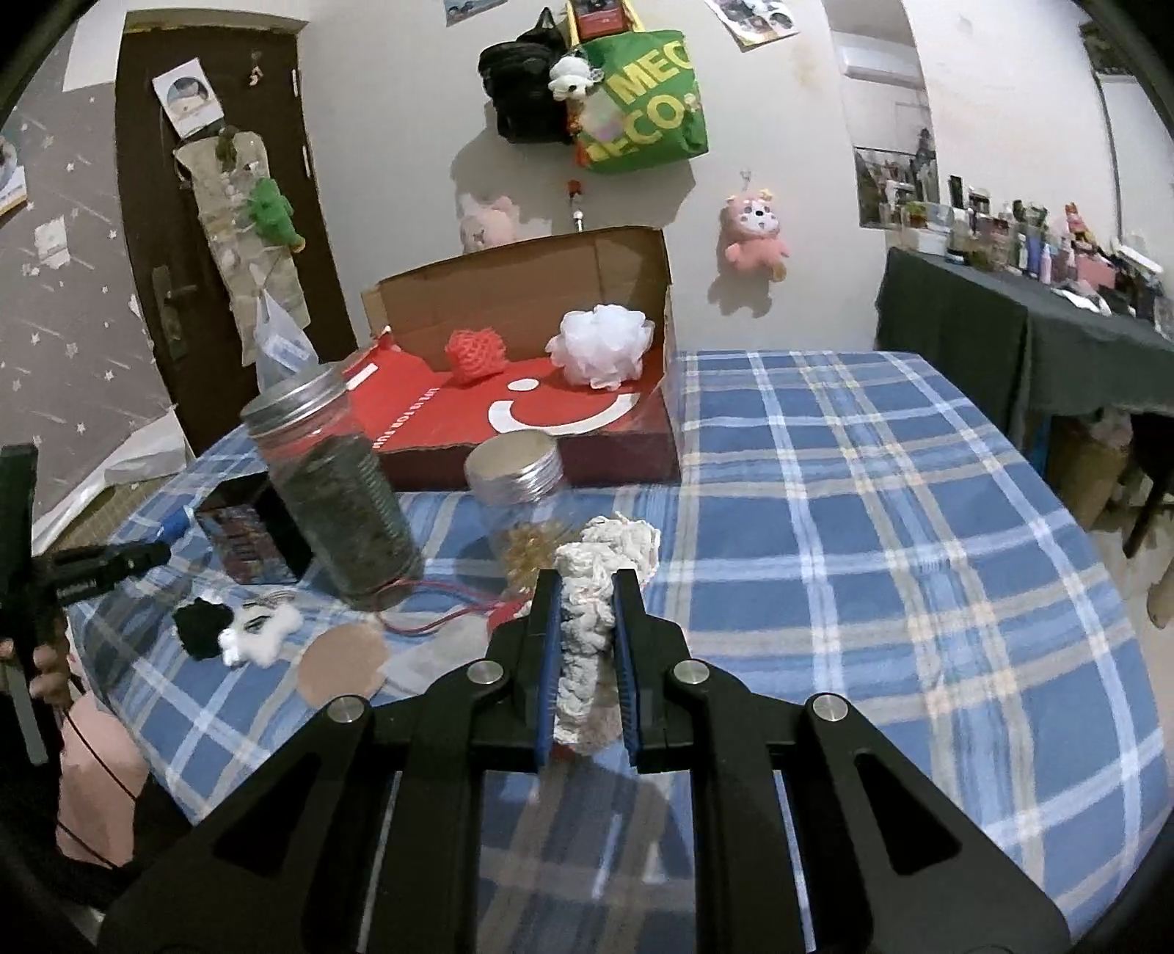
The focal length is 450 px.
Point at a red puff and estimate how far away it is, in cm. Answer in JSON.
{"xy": [475, 352], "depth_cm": 45.5}
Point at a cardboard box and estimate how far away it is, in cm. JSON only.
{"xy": [422, 422], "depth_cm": 42.1}
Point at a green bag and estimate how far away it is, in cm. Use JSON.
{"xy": [642, 117], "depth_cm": 81.5}
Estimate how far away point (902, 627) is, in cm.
15.2
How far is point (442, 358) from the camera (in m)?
0.541
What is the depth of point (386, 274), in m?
1.379
